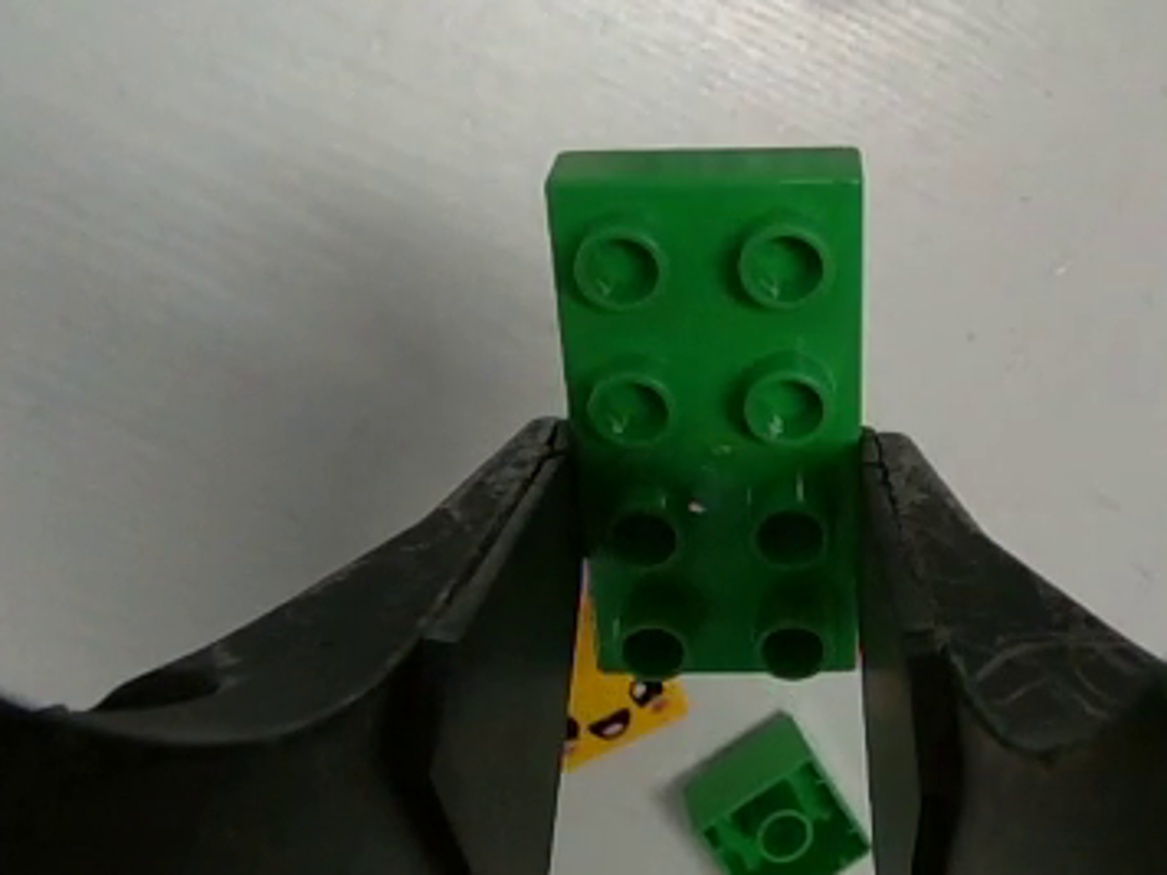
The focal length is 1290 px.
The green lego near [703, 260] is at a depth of 13.0 cm.
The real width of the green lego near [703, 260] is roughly 3.1 cm.
